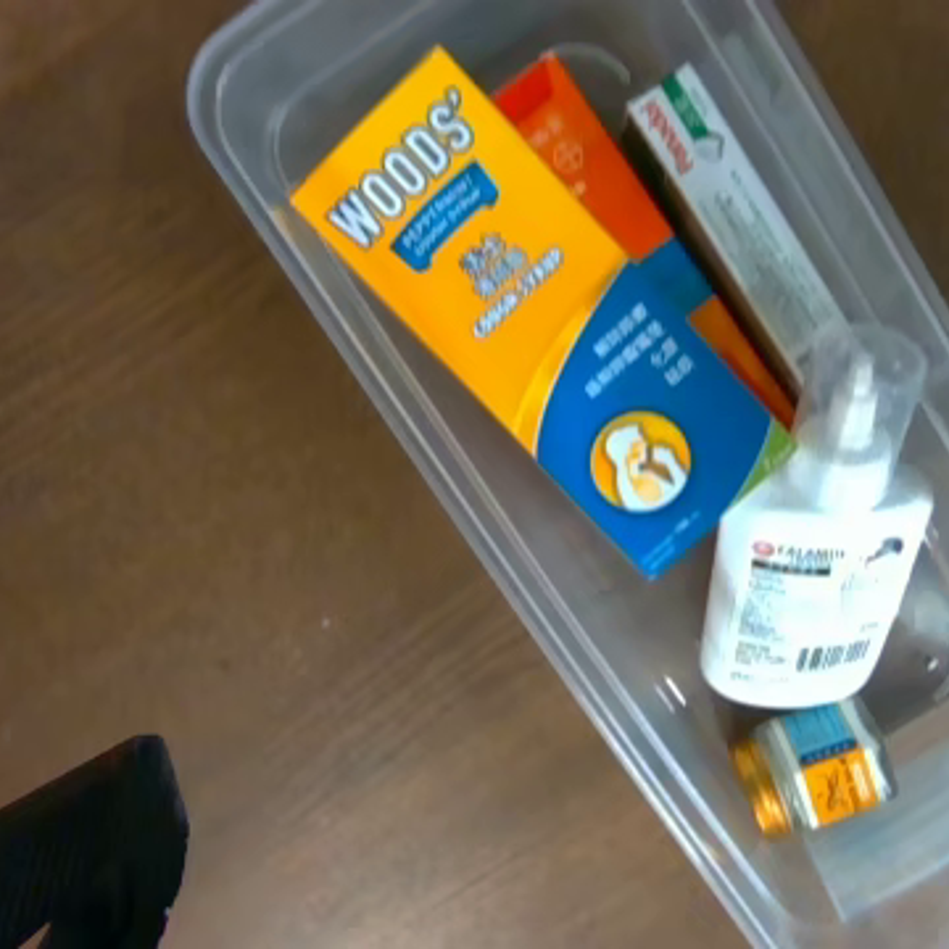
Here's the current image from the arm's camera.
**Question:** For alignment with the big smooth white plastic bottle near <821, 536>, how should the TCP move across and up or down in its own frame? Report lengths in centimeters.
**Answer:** right: 6.3 cm, then down: 5.2 cm

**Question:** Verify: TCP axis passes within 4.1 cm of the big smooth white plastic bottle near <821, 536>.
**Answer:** no

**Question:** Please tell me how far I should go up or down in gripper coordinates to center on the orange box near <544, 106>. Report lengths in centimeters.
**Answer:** up: 5.9 cm

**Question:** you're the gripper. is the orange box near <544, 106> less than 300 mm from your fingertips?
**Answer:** yes

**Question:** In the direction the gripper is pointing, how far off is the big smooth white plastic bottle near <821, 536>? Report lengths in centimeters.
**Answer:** approximately 14.5 cm

